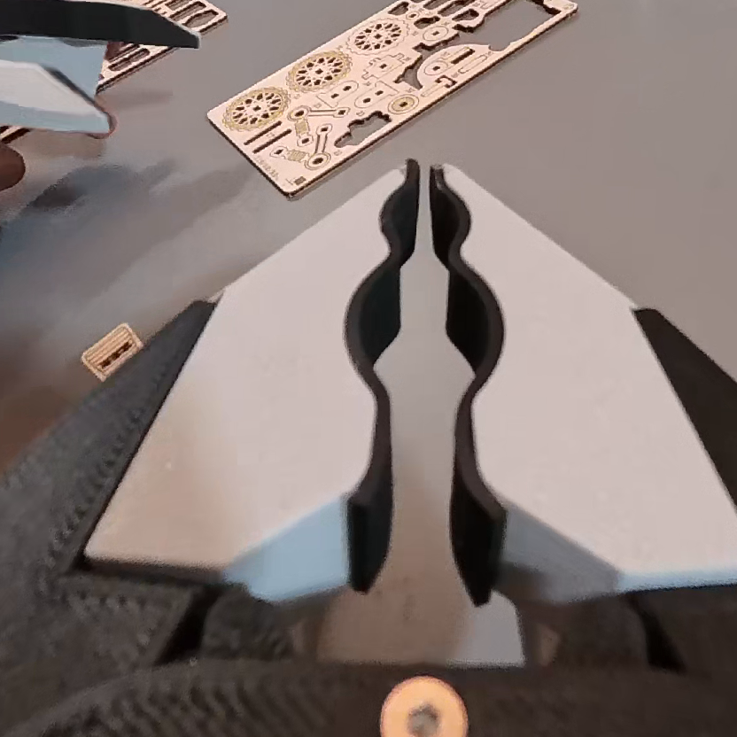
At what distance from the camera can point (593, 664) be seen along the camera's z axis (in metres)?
0.061

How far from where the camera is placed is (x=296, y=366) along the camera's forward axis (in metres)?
0.087

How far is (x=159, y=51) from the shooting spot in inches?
15.54

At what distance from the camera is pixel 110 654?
65 mm

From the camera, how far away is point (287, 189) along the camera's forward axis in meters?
0.288

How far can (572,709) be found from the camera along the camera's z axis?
55mm

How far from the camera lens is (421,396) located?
21.7 centimetres
